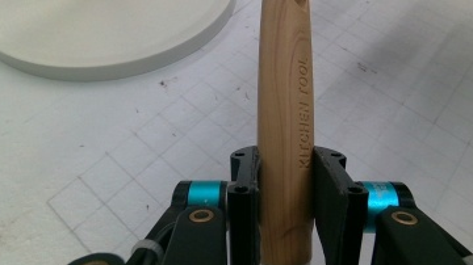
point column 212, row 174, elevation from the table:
0 millimeters
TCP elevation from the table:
51 millimeters
